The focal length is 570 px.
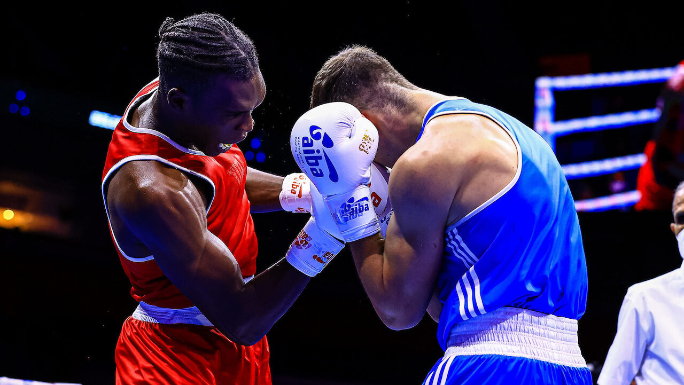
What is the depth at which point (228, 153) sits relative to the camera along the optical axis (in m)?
2.25

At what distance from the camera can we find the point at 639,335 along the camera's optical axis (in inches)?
125

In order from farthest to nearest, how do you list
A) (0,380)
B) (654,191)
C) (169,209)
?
1. (654,191)
2. (0,380)
3. (169,209)

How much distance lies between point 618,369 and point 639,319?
30 centimetres

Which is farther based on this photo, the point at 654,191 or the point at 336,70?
the point at 654,191

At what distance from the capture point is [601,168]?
5.70 metres

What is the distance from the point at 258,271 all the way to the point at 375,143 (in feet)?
16.2

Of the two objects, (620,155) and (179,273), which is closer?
(179,273)

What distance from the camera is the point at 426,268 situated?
5.19 feet

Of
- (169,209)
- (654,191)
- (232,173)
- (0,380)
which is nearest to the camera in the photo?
(169,209)

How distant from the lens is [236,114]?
77.2 inches

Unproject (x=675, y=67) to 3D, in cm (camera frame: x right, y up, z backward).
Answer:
(325, 122, -560)

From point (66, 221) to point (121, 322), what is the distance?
1524mm

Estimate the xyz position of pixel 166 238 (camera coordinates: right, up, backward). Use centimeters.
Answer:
(-54, -14, -178)

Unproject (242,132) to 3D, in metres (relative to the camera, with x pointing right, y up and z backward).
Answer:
(-0.35, 0.21, -2.02)

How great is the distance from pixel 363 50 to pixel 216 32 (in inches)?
20.3

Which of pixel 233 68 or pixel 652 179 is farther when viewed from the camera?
pixel 652 179

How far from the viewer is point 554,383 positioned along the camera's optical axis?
1506mm

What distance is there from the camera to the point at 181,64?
6.23ft

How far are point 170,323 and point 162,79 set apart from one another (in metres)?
0.84

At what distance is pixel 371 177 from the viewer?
6.48 ft

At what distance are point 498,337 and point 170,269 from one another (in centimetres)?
102

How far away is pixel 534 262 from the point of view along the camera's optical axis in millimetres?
1539
